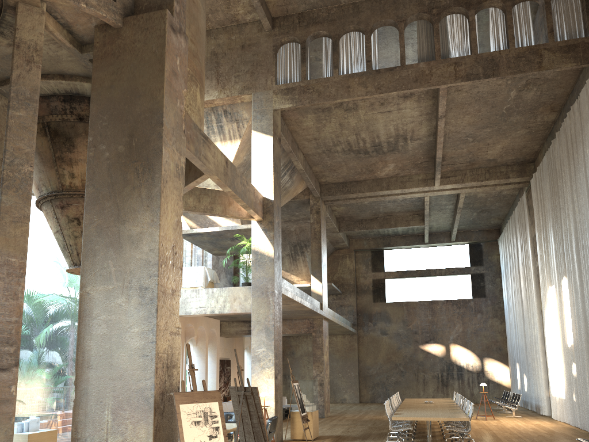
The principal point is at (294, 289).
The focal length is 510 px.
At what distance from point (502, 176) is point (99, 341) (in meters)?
17.2

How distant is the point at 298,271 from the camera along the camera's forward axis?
27.0 metres

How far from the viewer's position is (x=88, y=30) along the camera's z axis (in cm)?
699

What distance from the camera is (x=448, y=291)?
55.5m

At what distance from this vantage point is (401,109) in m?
14.9

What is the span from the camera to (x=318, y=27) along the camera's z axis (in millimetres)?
13764

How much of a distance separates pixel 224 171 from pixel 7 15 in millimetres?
4868

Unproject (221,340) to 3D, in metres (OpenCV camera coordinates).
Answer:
(-3.09, 2.18, 21.32)

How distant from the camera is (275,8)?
13814 mm

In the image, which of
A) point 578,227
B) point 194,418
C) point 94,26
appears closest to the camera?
point 194,418

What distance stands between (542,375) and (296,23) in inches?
577

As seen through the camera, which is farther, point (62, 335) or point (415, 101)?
point (62, 335)

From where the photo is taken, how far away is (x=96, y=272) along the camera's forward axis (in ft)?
20.6

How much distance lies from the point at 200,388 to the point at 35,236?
39.9 meters

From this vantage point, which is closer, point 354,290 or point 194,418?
point 194,418

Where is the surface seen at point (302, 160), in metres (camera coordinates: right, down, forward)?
(0.27, -4.53, 17.74)

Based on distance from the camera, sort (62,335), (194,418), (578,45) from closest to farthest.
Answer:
(194,418) < (578,45) < (62,335)

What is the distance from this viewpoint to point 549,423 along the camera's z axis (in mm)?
16569

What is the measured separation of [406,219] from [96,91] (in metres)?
20.2

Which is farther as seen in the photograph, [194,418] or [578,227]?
[578,227]

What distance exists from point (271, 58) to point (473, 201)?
13.0 m

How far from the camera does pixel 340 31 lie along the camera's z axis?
13.6m

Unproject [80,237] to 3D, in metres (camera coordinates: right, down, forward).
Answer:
(-3.85, -0.93, 9.09)
